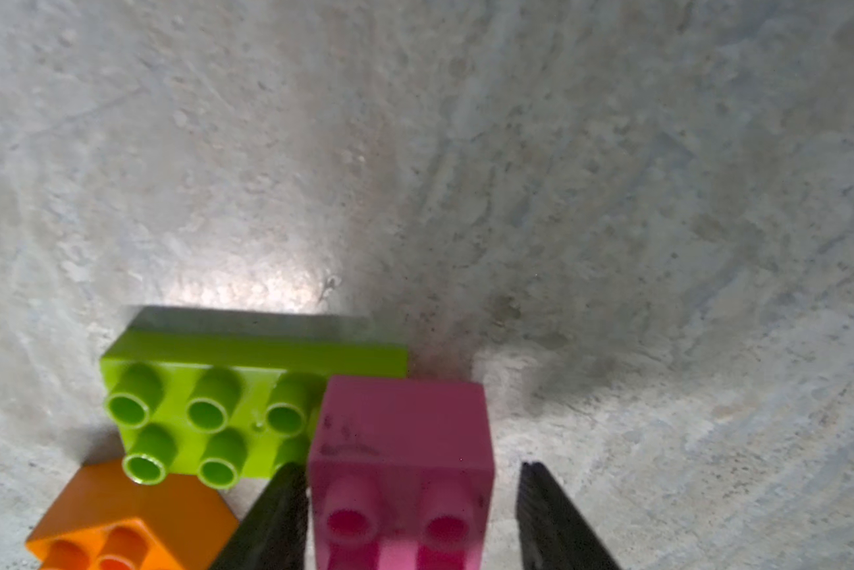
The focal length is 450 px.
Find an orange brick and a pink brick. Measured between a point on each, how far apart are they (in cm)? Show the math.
Orange brick: pixel (125, 543), depth ≈ 9.9 cm
Pink brick: pixel (401, 468), depth ≈ 7.4 cm
Gap across the image ≈ 6.8 cm
Depth gap = 9.9 - 7.4 = 2.5 cm
Distance = √(gap across the image² + depth gap²) = √(6.8² + 2.5²) = 7.2 cm
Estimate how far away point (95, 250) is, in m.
0.093
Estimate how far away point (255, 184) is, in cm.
8.5
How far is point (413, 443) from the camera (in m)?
0.078
